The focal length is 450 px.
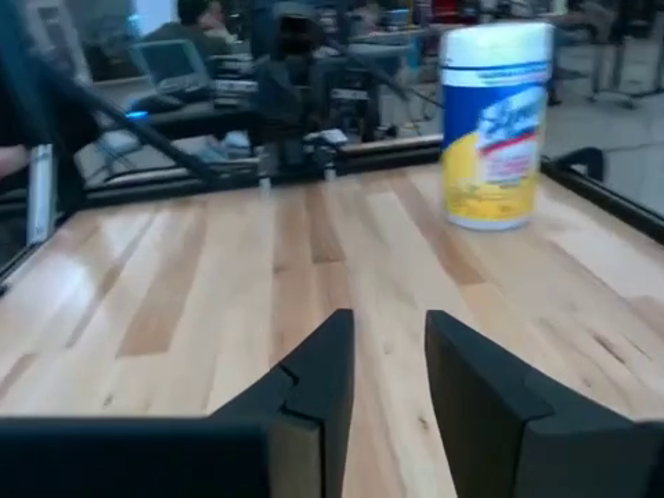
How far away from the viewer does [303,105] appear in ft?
1.606

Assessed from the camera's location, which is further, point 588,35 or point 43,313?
point 588,35

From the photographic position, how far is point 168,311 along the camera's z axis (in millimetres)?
442

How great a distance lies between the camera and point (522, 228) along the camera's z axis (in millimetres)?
515

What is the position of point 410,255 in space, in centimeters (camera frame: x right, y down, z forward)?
(8.5, 0.7, 48.7)

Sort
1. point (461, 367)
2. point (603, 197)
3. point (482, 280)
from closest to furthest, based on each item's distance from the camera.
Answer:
point (461, 367), point (482, 280), point (603, 197)

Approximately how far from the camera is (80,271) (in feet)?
1.771

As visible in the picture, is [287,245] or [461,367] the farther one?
[287,245]

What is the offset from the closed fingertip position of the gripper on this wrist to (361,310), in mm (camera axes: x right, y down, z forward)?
(13, 37, 299)

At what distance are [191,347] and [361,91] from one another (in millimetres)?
352

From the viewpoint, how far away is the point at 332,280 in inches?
18.13

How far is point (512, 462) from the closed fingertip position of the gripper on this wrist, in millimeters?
51

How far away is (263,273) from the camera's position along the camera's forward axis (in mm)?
488

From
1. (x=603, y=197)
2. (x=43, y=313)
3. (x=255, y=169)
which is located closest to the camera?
(x=43, y=313)

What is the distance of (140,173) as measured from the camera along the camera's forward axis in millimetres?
846

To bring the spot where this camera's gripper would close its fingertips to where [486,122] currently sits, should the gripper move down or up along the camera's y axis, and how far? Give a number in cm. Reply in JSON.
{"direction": "up", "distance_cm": 15.0}

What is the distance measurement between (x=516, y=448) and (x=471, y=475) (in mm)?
21

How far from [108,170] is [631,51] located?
5466 mm

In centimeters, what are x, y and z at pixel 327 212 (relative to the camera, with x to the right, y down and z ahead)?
(-0.6, -5.0, 61.9)

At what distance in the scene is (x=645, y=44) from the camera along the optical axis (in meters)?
4.422

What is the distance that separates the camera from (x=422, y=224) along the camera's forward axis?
0.551 metres

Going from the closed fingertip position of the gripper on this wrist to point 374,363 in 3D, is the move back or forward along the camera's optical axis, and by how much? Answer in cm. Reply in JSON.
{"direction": "forward", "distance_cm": 23.6}

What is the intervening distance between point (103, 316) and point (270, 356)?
0.194 m

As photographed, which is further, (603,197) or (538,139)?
(603,197)

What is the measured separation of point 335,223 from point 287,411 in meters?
0.525

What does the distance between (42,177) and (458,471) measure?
75.3 centimetres

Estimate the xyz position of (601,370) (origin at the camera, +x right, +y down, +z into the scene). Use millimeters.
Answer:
(191, 86, 310)
